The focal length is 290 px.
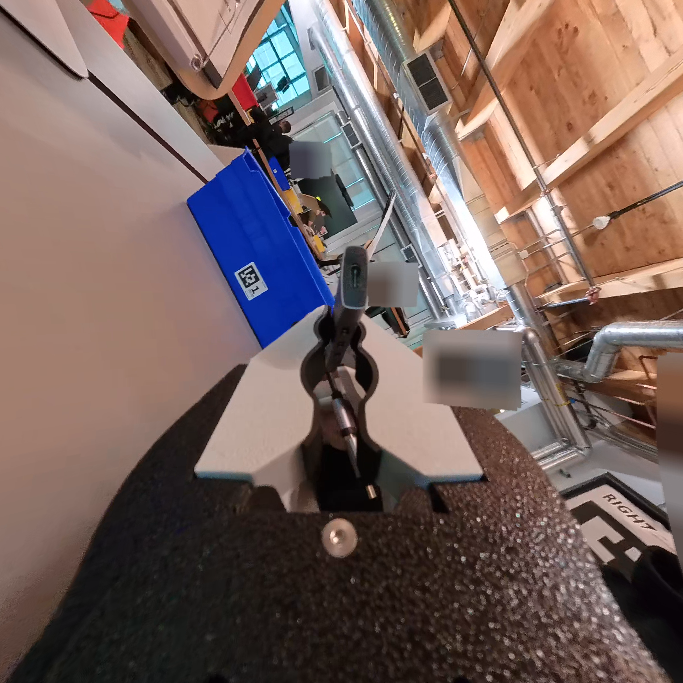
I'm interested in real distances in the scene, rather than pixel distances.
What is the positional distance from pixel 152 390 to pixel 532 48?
4.27 m

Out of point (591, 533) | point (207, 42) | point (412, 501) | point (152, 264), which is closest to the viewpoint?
point (412, 501)

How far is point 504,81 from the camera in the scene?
310.4 centimetres

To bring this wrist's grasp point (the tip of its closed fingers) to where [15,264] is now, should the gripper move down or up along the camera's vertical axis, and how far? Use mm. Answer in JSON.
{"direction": "up", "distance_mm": 22}

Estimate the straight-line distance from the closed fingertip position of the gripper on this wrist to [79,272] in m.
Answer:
0.15

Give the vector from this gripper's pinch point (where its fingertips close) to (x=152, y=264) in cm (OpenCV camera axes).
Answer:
(-15.6, -4.9, 8.3)

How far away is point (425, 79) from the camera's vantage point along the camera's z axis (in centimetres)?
329.5

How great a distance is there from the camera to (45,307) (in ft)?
0.46

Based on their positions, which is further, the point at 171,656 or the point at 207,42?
the point at 207,42

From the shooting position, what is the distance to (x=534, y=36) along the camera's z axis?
2.66m

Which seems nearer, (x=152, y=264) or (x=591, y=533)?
(x=152, y=264)

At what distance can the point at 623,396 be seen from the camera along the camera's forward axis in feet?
9.62

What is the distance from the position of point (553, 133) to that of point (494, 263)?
4.391ft

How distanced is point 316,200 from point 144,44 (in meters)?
2.62

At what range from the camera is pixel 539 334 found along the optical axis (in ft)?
11.89

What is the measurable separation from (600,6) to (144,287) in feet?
12.16

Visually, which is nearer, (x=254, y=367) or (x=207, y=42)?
(x=254, y=367)

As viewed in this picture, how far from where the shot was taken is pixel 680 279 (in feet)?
6.90

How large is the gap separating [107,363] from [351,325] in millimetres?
142

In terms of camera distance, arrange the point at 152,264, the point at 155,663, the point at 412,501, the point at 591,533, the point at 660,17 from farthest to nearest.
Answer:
1. the point at 660,17
2. the point at 591,533
3. the point at 152,264
4. the point at 412,501
5. the point at 155,663

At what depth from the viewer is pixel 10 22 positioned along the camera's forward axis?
0.21 metres

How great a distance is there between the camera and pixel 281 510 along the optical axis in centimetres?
5.7

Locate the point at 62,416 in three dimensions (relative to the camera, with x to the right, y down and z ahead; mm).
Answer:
(-121, 32, 124)

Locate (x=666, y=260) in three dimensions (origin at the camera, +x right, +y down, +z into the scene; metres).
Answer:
(2.834, -0.706, 2.501)

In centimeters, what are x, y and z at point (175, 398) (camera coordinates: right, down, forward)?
(-11.0, 3.8, 19.0)

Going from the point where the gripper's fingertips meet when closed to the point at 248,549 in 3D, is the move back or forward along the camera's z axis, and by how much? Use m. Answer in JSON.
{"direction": "back", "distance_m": 0.104}

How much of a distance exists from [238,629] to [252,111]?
14.742 feet
